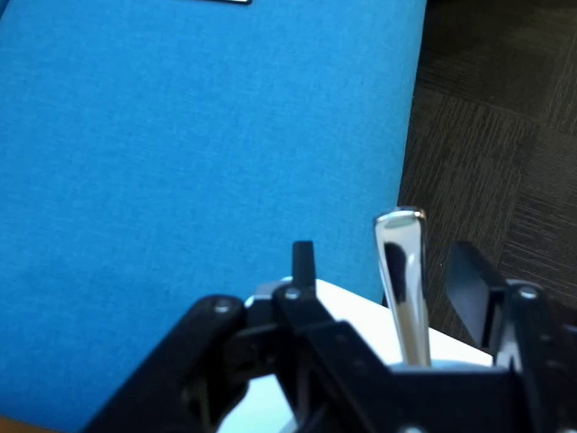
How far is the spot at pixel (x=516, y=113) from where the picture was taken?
Around 94.9cm
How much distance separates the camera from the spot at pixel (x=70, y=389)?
Around 40.5cm
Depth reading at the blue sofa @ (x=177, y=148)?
Around 45.6cm
